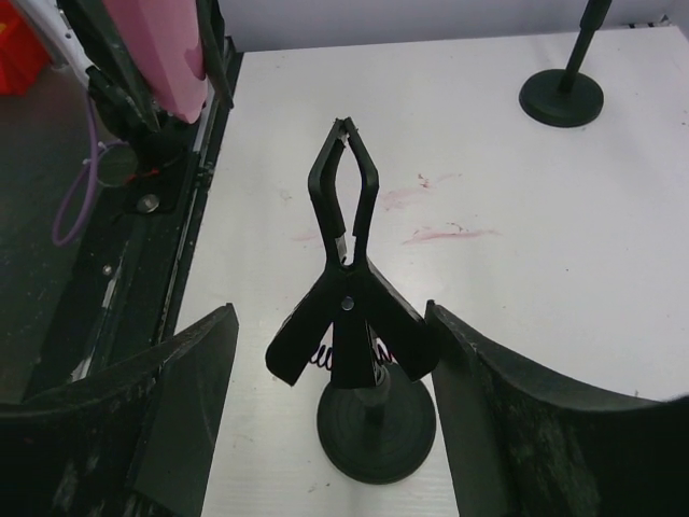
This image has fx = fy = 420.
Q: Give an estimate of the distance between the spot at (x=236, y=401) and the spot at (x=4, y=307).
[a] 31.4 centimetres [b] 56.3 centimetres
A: a
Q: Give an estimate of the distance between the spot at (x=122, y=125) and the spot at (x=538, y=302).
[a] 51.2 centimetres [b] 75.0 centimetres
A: a
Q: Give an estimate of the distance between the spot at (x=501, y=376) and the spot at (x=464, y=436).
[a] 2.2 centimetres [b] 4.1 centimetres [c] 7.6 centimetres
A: a
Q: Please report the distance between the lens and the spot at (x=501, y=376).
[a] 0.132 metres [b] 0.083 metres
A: b
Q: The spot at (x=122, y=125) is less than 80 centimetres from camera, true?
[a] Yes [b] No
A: a
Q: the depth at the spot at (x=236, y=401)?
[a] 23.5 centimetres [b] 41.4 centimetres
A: b
